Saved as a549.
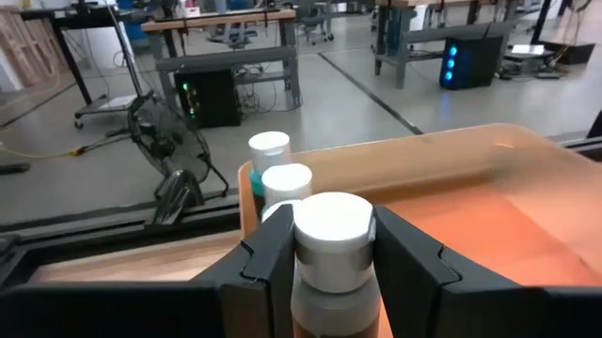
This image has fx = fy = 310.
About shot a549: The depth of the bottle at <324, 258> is 0.3ft.
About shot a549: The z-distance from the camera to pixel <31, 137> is 8.8ft.
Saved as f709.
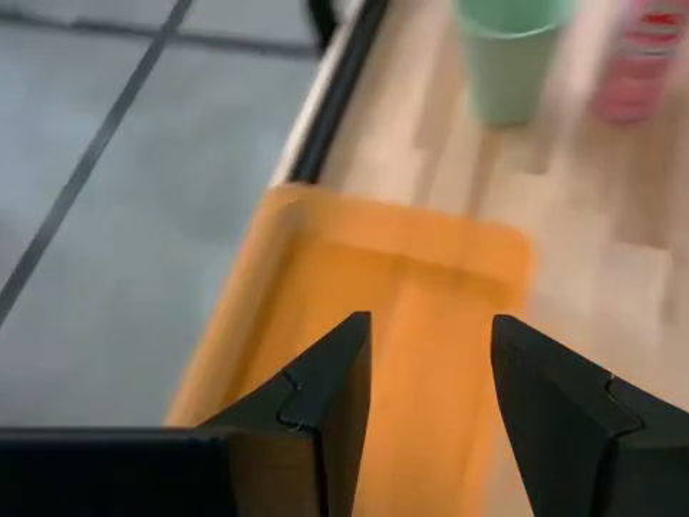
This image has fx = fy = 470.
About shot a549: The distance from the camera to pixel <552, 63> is 10.7ft.
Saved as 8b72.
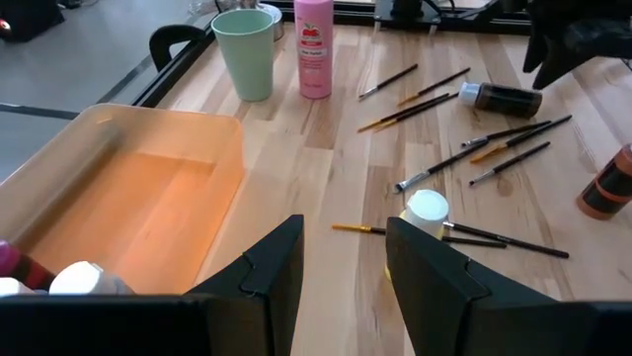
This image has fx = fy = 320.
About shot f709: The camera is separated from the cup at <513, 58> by 1.0ft.
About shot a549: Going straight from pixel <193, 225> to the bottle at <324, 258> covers 0.7ft.
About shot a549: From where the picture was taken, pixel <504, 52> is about 10.1ft away.
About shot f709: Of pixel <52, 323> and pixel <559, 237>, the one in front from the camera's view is pixel <559, 237>.
